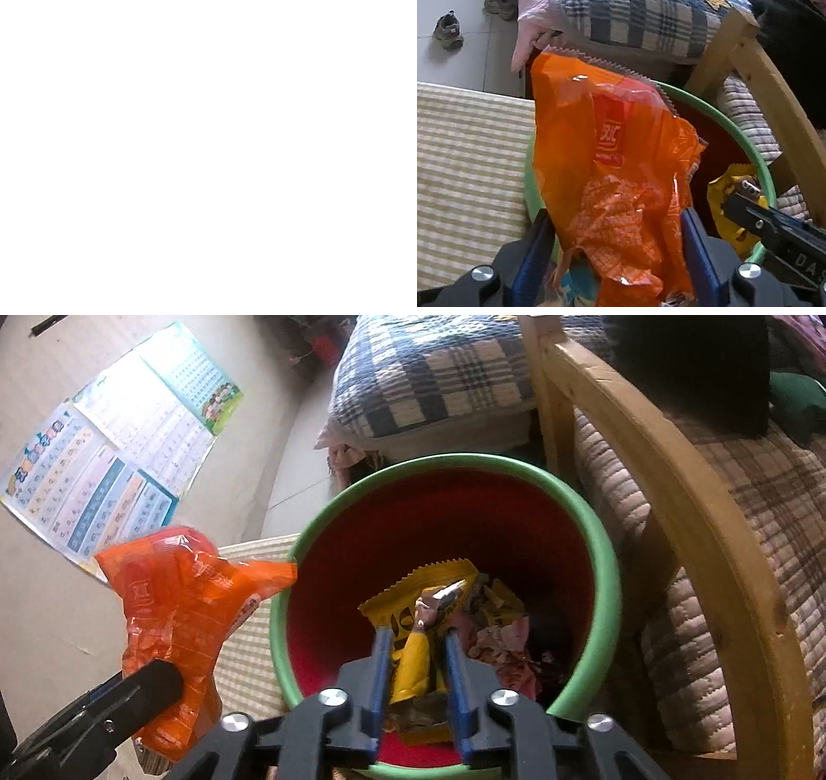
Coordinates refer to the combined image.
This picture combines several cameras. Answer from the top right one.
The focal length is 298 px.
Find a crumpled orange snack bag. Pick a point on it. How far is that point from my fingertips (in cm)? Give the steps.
Where the fingertips would meet: pixel (619, 218), depth ≈ 13.1 cm
Crumpled orange snack bag: pixel (621, 175), depth ≈ 11.1 cm
Forward = object depth − fingertip depth = 11.1 − 13.1 = -2.0 cm
Right of the fingertips ≈ 0.1 cm
Down from the fingertips ≈ -2.2 cm
Distance = √(forward² + right² + down²) = √((-2.0)² + 0.1² + (-2.2)²) = 3.0 cm
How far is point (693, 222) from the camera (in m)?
0.10
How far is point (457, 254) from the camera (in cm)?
20.3
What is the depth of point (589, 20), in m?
0.37
